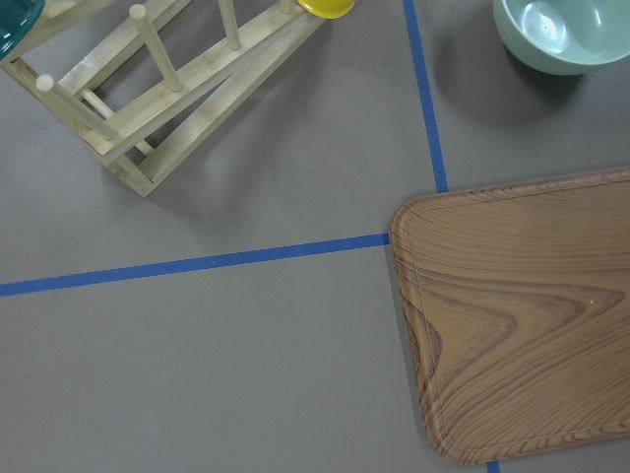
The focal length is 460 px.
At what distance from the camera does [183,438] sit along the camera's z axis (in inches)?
14.07

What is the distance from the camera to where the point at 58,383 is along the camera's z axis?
14.23 inches

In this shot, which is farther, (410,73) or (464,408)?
(410,73)

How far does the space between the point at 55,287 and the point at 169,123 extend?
0.542 feet

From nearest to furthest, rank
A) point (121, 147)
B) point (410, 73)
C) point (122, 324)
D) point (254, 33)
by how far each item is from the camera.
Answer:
point (121, 147) < point (254, 33) < point (122, 324) < point (410, 73)

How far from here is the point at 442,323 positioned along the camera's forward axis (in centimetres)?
36.7

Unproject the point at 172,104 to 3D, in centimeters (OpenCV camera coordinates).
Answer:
(-9.7, -9.1, 31.2)

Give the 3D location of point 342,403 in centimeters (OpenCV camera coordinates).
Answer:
(2.1, 13.1, 36.5)

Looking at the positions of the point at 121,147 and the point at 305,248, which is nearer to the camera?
the point at 121,147

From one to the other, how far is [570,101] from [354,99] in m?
0.20

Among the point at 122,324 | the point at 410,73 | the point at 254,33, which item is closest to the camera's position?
the point at 254,33

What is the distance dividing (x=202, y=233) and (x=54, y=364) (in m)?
0.15

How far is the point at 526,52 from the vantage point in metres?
0.38

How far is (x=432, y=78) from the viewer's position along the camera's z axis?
41.5cm

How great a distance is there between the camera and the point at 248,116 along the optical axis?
1.324 ft

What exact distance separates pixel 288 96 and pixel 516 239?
231 mm

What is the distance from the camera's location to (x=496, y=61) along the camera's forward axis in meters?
0.42

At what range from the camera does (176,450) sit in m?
0.36

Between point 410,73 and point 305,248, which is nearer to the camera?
point 305,248

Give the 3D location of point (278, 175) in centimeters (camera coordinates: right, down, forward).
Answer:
(-3.2, -5.5, 39.6)

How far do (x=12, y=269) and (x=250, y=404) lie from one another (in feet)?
0.74

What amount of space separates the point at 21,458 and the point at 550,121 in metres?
0.52

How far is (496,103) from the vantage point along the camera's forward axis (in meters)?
0.41
